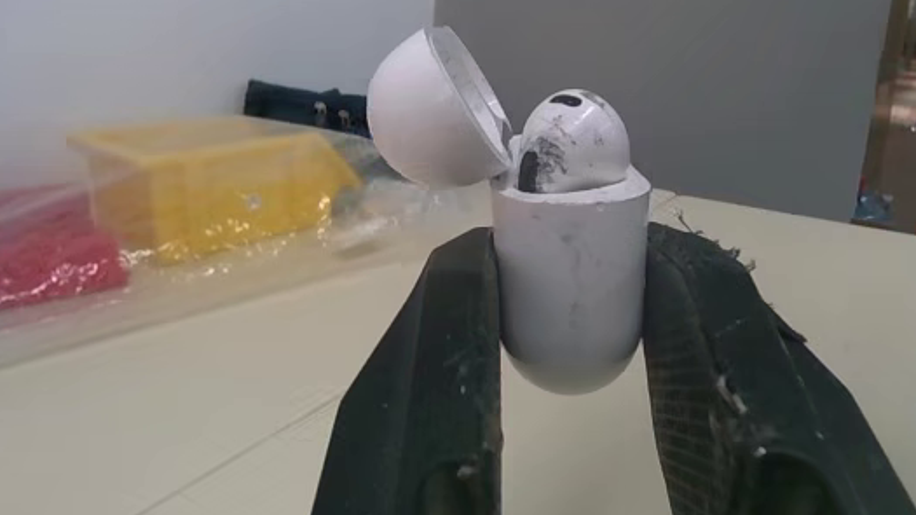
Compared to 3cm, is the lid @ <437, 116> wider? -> No.
